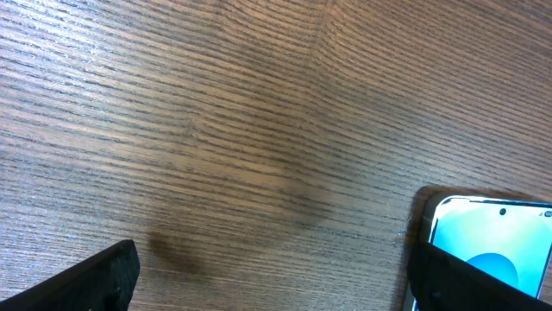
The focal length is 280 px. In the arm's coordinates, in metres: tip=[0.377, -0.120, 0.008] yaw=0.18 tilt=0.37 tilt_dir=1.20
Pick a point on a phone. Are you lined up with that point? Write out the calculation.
Phone: pixel (492, 231)
Going straight down, the gripper lands at: (263, 231)
Error right in the picture: about 0.106 m
Error up in the picture: about -0.005 m
Picture right, in the arm's axes = (cos(yaw), sin(yaw)) = (cos(0.18), sin(0.18)) = (0.984, 0.179)
Picture up, in the arm's axes = (-sin(yaw), cos(yaw)) = (-0.179, 0.984)
Move = error right * picture right + error up * picture up = 0.106 * (0.984, 0.179) + (-0.005) * (-0.179, 0.984) = (0.105, 0.014) m
Goal = tip + move = (0.377, -0.120) + (0.105, 0.014) = (0.482, -0.106) m
Distance to move = sqrt(0.105^2 + 0.014^2) = 0.106 m
Lined up (within 0.02 m)? 0.106 >= 0.02, so no
